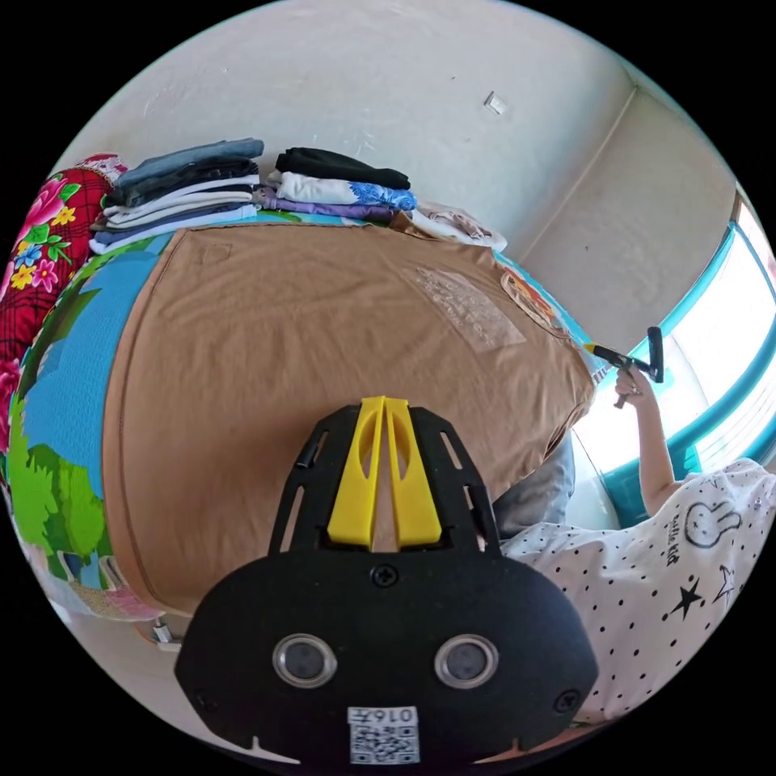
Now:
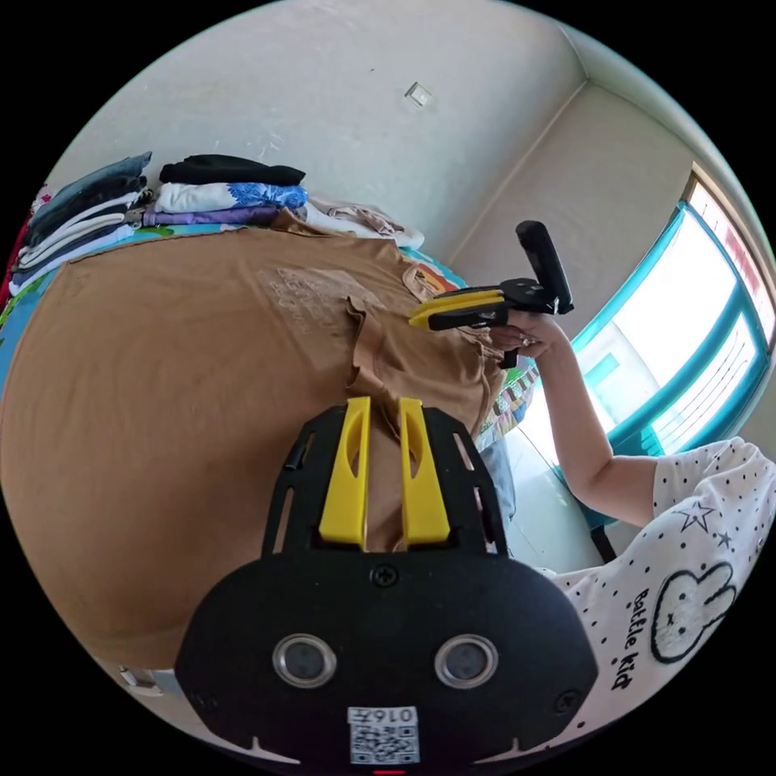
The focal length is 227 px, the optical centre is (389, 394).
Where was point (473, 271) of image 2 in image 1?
[544, 273]
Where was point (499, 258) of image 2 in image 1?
[568, 263]
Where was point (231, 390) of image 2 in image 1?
[431, 358]
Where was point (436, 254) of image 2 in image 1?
[512, 255]
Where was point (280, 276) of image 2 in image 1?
[422, 275]
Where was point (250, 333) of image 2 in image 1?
[426, 320]
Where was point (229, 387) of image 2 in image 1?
[429, 356]
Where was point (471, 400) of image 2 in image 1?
[561, 388]
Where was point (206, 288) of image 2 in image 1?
[372, 277]
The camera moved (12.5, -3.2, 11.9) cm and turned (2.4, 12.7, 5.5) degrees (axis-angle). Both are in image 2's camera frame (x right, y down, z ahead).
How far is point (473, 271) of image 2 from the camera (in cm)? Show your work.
Same point in image 1: (544, 273)
Lens distortion: too large to triangulate
Depth ~ 161.9 cm
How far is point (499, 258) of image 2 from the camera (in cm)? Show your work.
Same point in image 1: (568, 263)
Lens distortion: too large to triangulate
Depth ~ 144.9 cm
